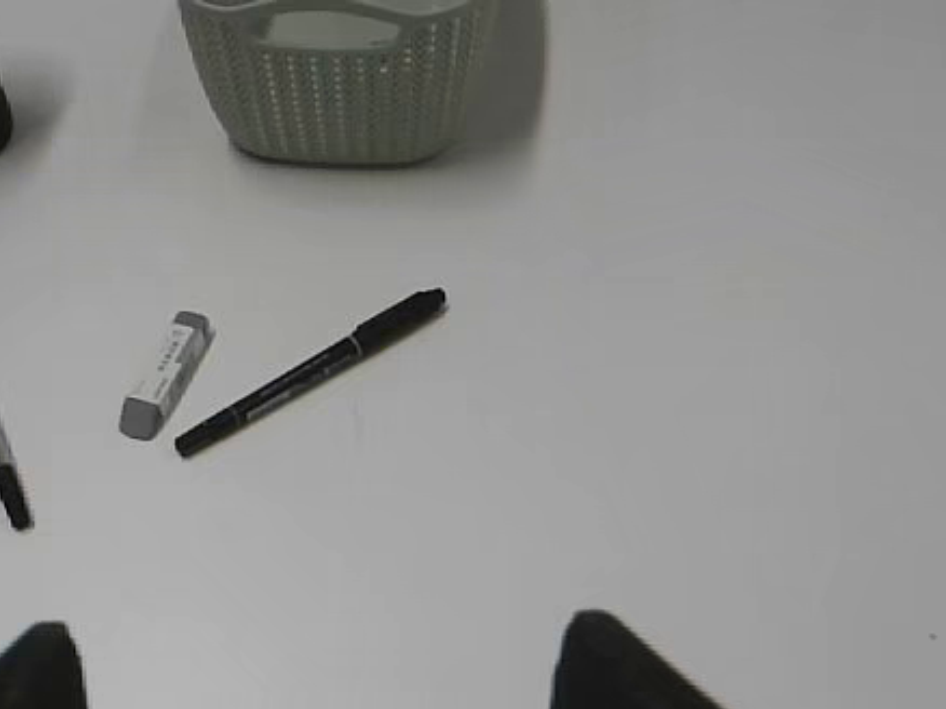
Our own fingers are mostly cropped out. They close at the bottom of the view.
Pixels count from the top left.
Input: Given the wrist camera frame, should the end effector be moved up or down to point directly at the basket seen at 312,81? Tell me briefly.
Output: Needs to go up.
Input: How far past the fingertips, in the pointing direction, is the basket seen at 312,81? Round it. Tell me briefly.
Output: About 16 inches along the axis.
